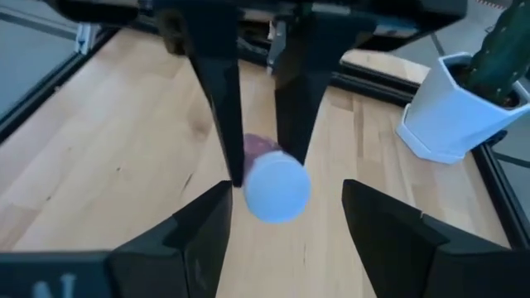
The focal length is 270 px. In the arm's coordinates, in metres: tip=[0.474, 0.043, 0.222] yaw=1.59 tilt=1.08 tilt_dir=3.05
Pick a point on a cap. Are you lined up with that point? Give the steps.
Cap: pixel (275, 188)
Spot straight below the gripper: (289, 193)
Offset right in the picture ≈ -0.008 m
Offset up in the picture ≈ -0.002 m
Picture right, in the arm's axes = (cos(yaw), sin(yaw)) = (cos(1.59), sin(1.59)) = (-0.019, 1.000)
Picture up, in the arm's axes = (-sin(yaw), cos(yaw)) = (-1.000, -0.019)
Move = offset right × picture right + offset up × picture up = -0.008 × (-0.019, 1.000) + (-0.002) × (-1.000, -0.019) = (0.002, -0.008) m
New position = tip + move = (0.474, 0.043) + (0.002, -0.008) = (0.476, 0.035) m
Length of the move = √(0.002² + (-0.008)²) = 0.008 m
Lined up (within 0.02 m)? 0.008 < 0.02, so yes
